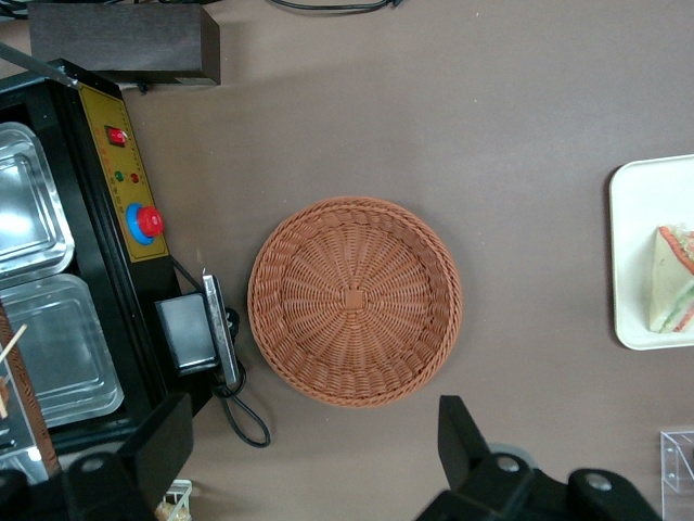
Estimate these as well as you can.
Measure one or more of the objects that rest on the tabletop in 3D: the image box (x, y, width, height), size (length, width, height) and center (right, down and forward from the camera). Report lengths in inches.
round wicker basket: [248, 198, 214, 209]; [11.1, 11.0, 2.3]; [0.5, 2.3, 23.5] in

